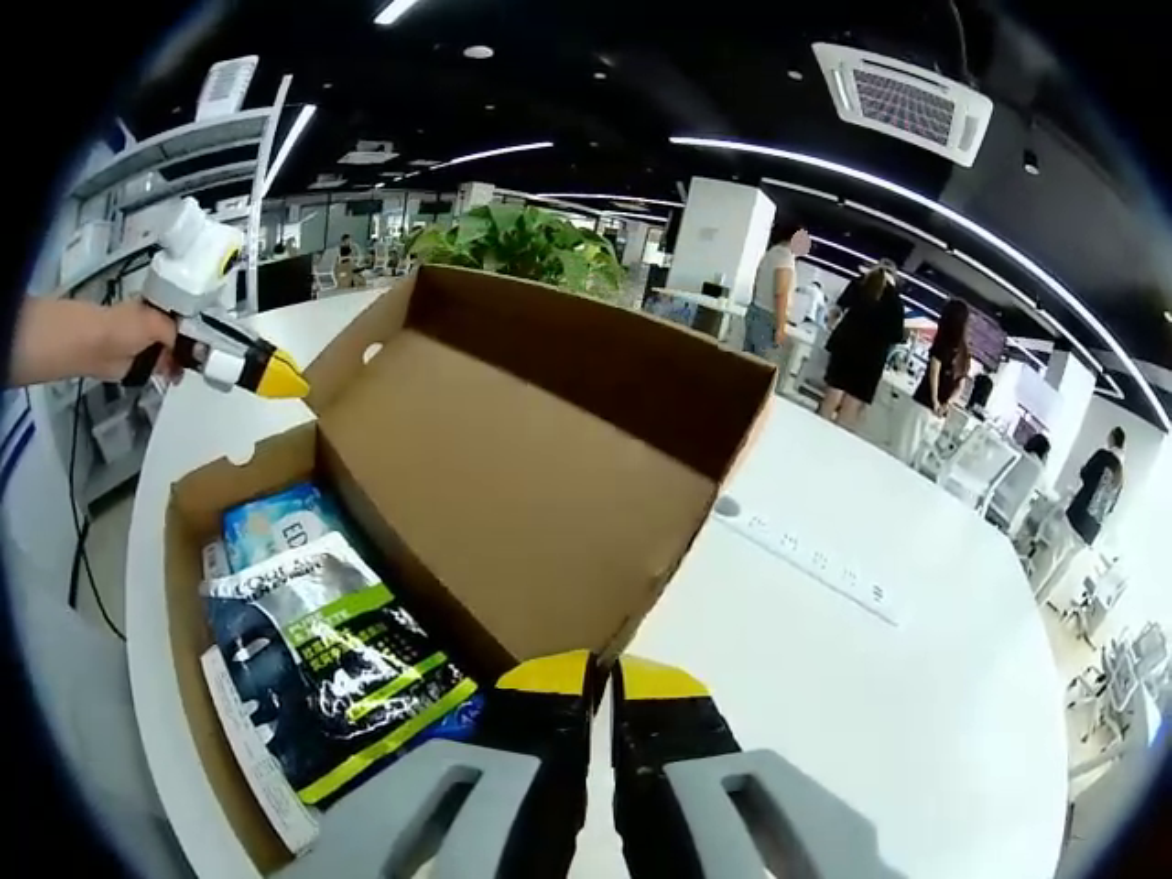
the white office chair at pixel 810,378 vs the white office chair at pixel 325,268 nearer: The white office chair at pixel 810,378
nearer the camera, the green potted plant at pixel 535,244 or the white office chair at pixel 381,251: The green potted plant
